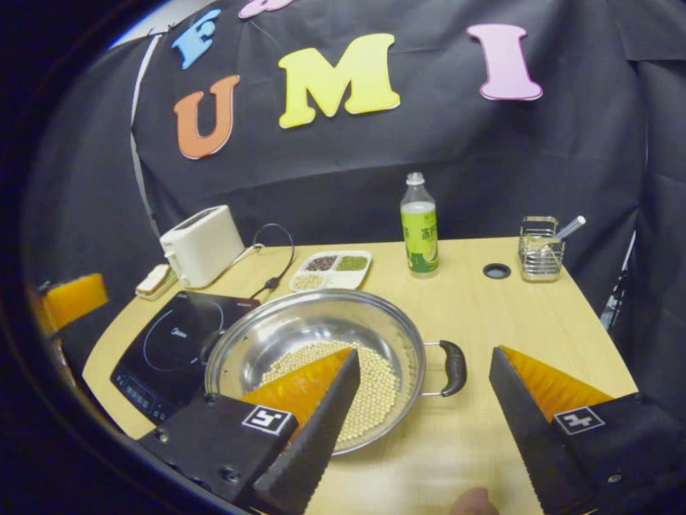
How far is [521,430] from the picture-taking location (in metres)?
0.069

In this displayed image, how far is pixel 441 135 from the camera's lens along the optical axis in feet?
2.033

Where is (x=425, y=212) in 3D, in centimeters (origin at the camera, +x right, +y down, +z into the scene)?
(14.0, -9.0, 44.6)

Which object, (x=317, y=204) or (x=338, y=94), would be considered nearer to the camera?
(x=338, y=94)

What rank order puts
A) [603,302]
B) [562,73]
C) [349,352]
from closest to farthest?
[349,352] < [562,73] < [603,302]

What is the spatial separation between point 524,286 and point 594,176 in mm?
518

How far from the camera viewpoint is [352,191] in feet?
2.562

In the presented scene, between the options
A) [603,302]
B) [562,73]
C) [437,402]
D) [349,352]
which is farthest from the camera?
[603,302]

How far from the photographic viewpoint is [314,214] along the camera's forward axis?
0.853m

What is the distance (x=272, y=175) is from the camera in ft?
2.707

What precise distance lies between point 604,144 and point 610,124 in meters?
0.078

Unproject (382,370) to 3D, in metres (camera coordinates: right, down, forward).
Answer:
(0.041, 0.160, 0.309)

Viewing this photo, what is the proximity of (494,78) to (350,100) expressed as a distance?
403 mm

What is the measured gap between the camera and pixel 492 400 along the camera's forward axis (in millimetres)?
237

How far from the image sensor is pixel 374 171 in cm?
73.2

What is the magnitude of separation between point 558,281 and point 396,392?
0.376 meters

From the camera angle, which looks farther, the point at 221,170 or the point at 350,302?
the point at 221,170

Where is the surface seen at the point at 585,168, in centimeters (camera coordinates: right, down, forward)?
(66.3, -29.7, 49.3)

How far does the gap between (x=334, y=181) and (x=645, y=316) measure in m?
1.128

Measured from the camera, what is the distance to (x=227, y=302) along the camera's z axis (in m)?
0.483

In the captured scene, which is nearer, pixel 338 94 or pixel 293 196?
pixel 338 94

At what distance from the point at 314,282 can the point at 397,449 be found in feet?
1.314

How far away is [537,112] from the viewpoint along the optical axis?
0.479 meters
